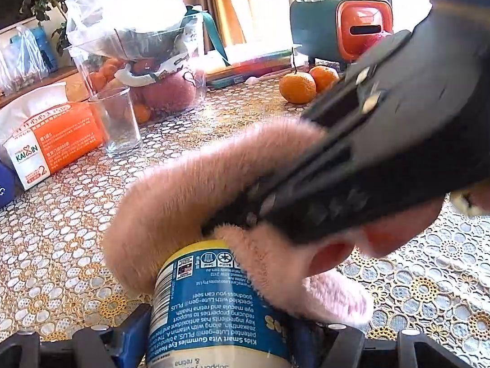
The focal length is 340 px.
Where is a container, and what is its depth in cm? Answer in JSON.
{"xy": [218, 342], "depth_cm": 10.4}
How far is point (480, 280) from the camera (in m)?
0.170
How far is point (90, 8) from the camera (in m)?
0.354
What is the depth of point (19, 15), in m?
1.207
